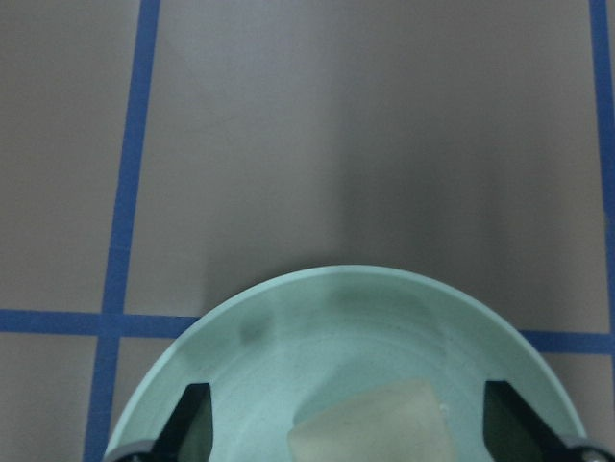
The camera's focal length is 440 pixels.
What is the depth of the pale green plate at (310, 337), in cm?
17.4
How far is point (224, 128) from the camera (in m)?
0.21
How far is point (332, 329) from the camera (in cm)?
19.4
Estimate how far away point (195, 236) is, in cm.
20.1
